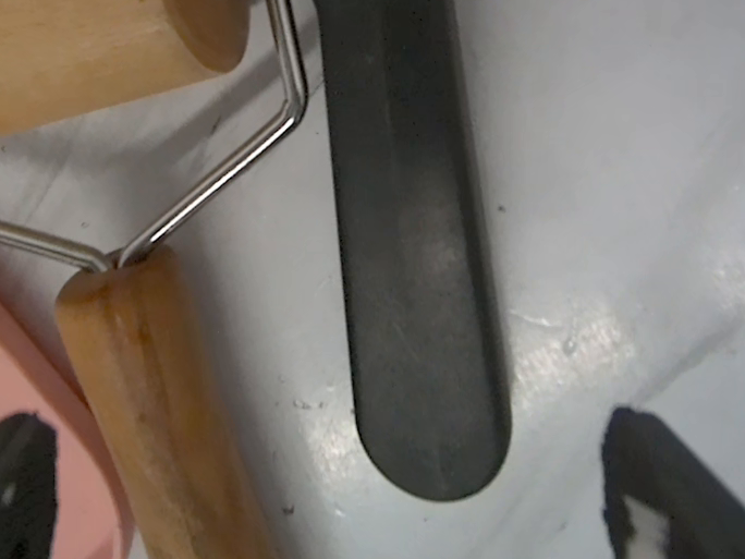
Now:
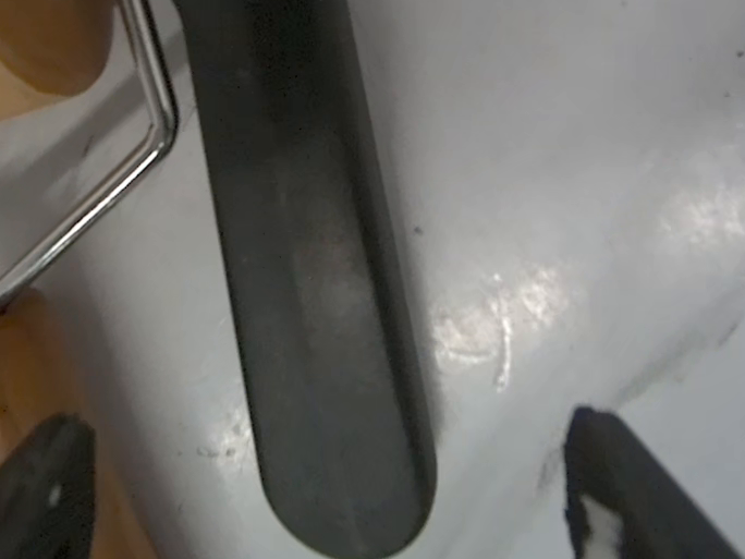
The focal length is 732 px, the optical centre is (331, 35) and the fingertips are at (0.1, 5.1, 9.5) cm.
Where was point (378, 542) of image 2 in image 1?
[458, 482]
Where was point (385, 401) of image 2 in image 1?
[471, 351]
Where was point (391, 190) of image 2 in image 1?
[482, 170]
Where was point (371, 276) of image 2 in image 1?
[466, 237]
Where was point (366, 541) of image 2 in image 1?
[448, 480]
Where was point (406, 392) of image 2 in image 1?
[490, 345]
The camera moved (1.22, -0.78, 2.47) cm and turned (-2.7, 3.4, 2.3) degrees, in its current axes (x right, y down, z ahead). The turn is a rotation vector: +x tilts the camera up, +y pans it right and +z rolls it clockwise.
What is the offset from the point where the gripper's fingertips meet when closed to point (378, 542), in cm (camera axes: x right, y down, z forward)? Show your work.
Same point in image 1: (458, 482)
Lens distortion: small
Without the rotation = (458, 482) rotated by (2.7, -3.4, -2.3) degrees = (427, 428)
Shift in y = 428 − 542 = -114 px
Pixels from centre = 428 − 35 = 393 px
Depth = (focal length × move down − pixels from centre × move ahead) ÷ shift = (732 × (-0.78) − 393 × 2.47) ÷ (-114) = (-570.96 − 970.71) ÷ (-114) = -1541.67 ÷ (-114) = 13.5 cm
Right of the camera ≈ 0.9 cm
Down from the camera ≈ 8.7 cm
From the fingertips = (right, down, depth) − fingertips = (0.9, 8.7, 13.5) − (0.1, 5.1, 9.5) = (0.8, 3.6, 4.0) cm
Is that point where the fingertips would close? no
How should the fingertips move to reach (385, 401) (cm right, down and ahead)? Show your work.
Same point in image 1: (471, 351)
Lens distortion: small
Without the rotation = (471, 351) rotated by (2.7, -3.4, -2.3) degrees = (436, 303)
Shift in y = 303 − 401 = -98 px
Pixels from centre = 303 − 35 = 268 px
Depth = (focal length × move down − pixels from centre × move ahead) ÷ shift = (732 × (-0.78) − 268 × 2.47) ÷ (-98) = (-570.96 − 661.96) ÷ (-98) = -1232.92 ÷ (-98) = 12.6 cm
Right of the camera ≈ 0.9 cm
Down from the camera ≈ 5.9 cm
From the fingertips = (right, down, depth) − fingertips = (0.9, 5.9, 12.6) − (0.1, 5.1, 9.5) = (0.8, 0.8, 3.1) cm
Is that point where the fingertips would close? no
